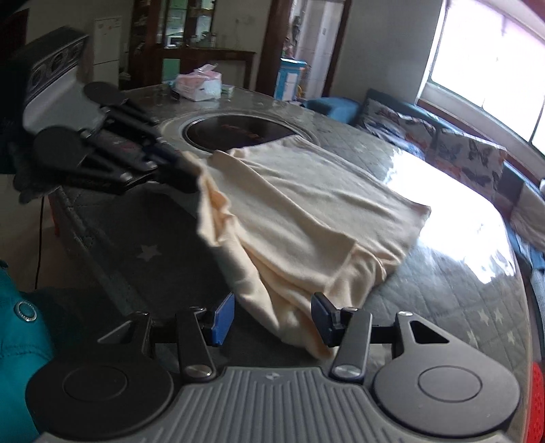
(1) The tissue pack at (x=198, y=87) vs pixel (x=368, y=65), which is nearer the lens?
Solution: The tissue pack at (x=198, y=87).
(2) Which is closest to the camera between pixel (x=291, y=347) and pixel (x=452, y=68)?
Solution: Pixel (x=291, y=347).
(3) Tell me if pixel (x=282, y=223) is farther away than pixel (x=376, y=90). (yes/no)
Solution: No.
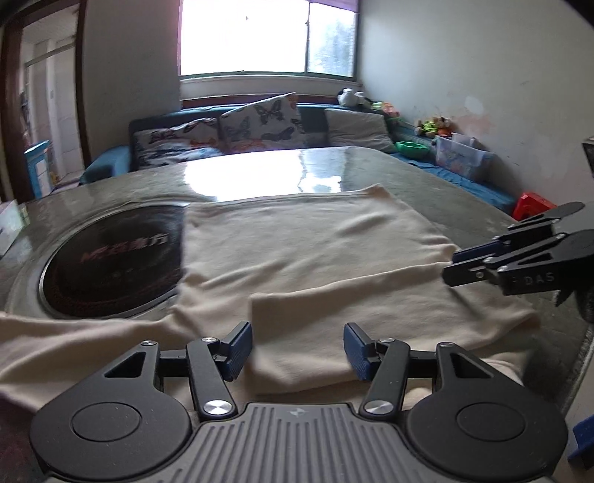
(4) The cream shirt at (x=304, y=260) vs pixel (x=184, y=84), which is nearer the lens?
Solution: The cream shirt at (x=304, y=260).
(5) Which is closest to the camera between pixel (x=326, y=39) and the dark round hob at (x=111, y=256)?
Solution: The dark round hob at (x=111, y=256).
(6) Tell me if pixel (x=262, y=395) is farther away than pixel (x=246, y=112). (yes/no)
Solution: No.
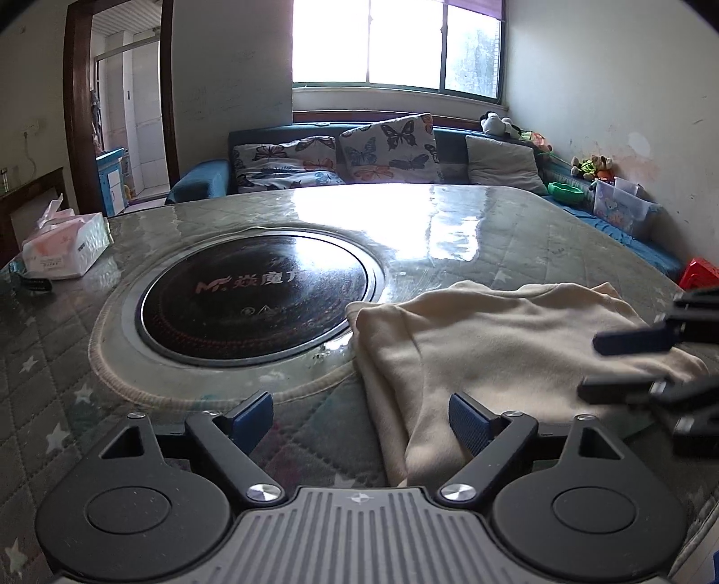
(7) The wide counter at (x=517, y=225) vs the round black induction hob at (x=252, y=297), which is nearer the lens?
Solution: The round black induction hob.
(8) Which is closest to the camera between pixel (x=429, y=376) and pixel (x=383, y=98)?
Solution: Pixel (x=429, y=376).
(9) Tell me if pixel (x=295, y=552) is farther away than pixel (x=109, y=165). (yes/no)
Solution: No.
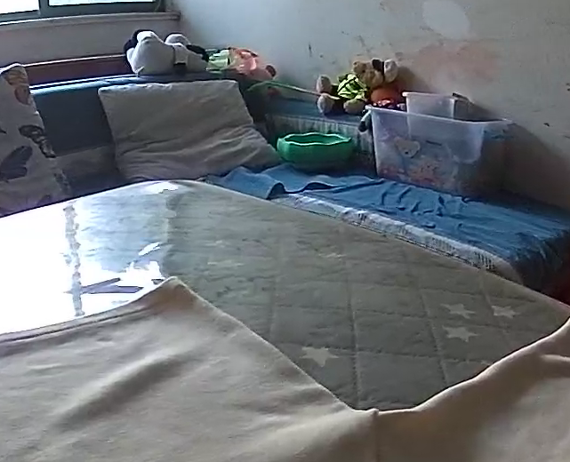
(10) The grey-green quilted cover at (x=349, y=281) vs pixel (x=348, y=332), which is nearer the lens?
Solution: Pixel (x=348, y=332).
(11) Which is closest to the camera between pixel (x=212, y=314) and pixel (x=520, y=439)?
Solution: Pixel (x=520, y=439).
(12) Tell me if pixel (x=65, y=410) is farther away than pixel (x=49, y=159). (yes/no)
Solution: No.
